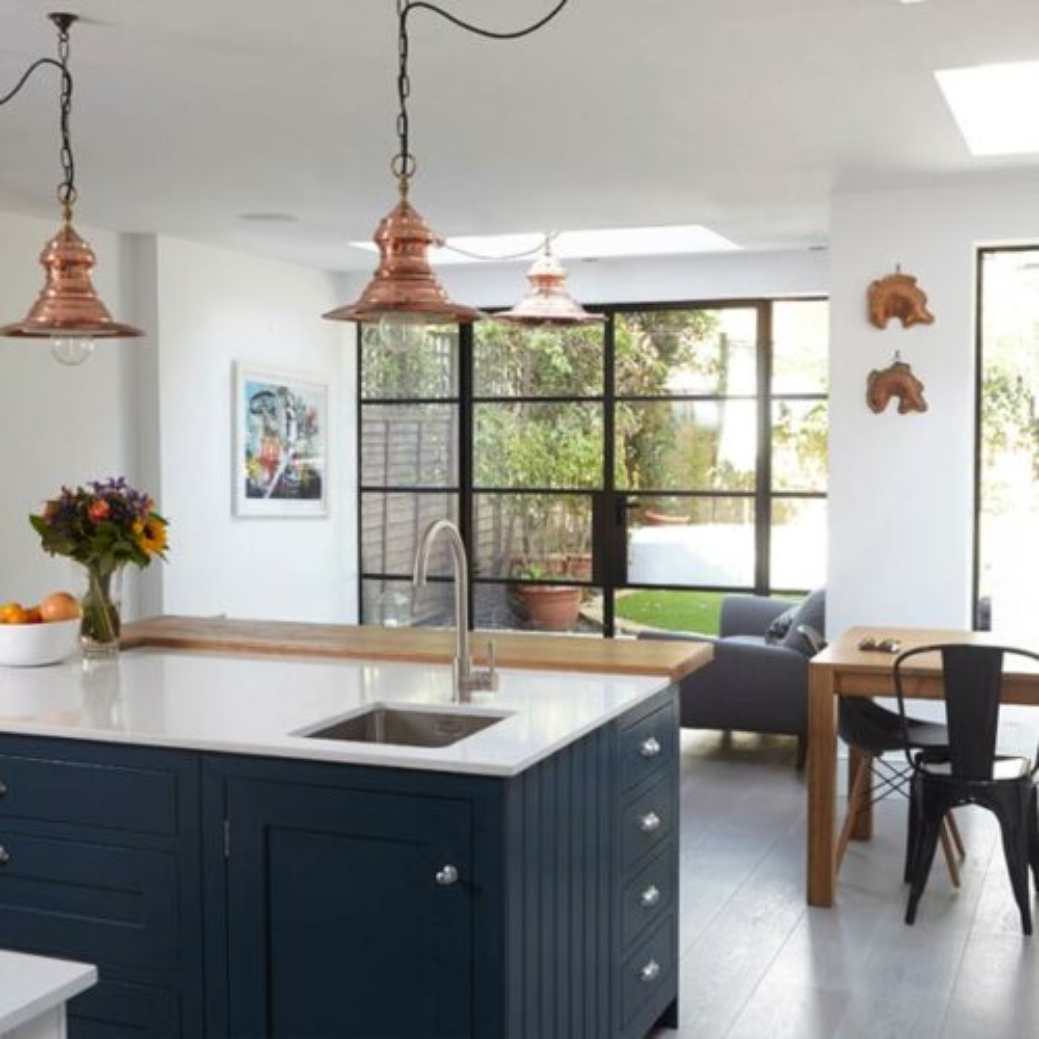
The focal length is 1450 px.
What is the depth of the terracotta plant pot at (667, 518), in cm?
888.3
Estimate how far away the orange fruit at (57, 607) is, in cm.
367.4
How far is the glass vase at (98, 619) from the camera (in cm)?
376.8
